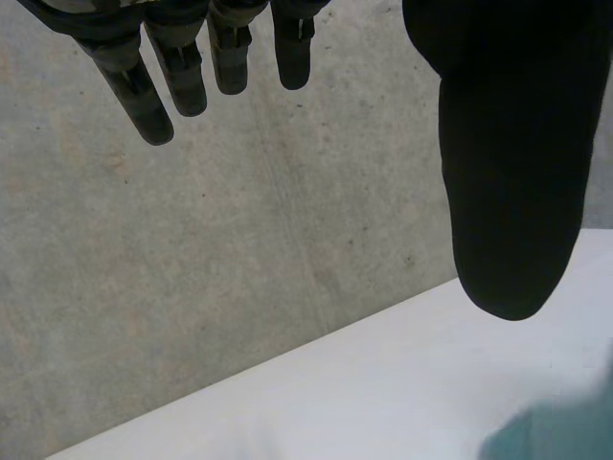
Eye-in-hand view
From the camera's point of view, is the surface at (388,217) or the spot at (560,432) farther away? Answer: The surface at (388,217).
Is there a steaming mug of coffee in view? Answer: No, there isn't one
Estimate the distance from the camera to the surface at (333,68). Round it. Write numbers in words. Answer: Seventy-one centimetres.
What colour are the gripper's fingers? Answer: Black
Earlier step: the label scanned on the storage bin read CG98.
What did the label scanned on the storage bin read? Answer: CG98
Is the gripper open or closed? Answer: Open
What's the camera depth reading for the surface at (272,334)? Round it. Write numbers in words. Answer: Sixty-nine centimetres.
